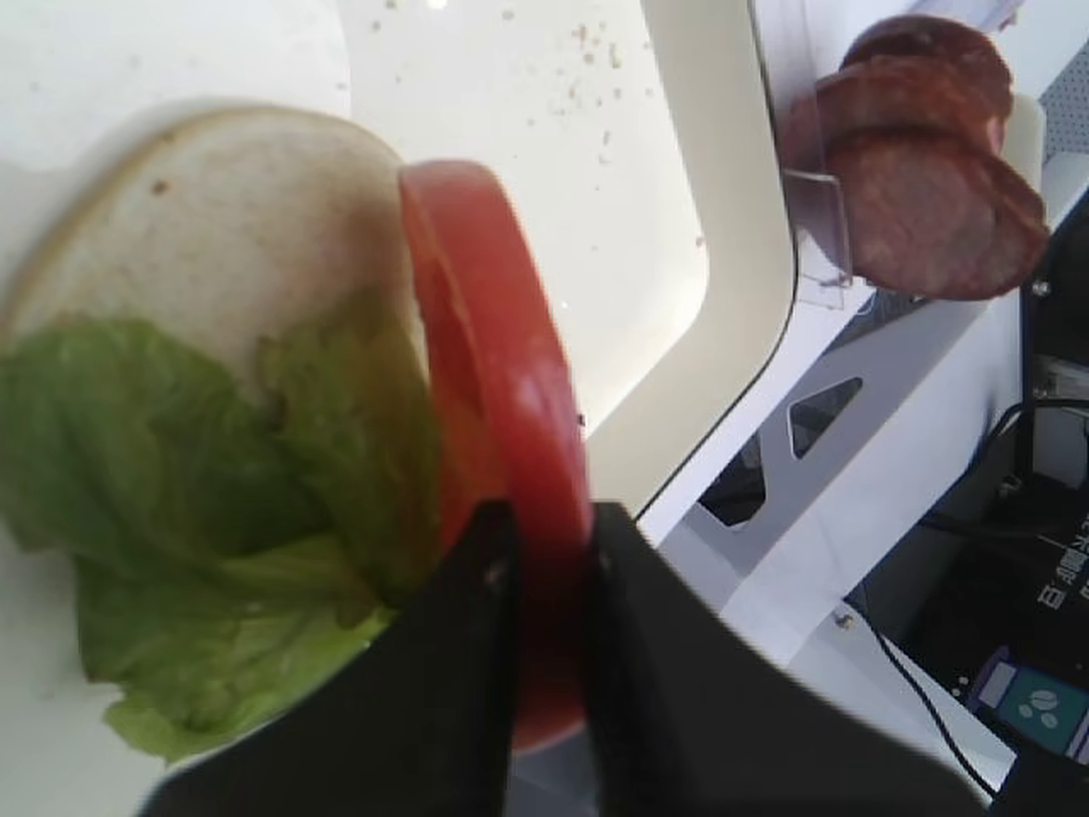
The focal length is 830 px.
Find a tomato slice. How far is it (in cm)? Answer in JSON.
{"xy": [501, 375], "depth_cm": 10.3}
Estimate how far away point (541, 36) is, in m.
0.18
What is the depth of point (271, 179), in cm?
13.8
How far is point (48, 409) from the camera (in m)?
0.12
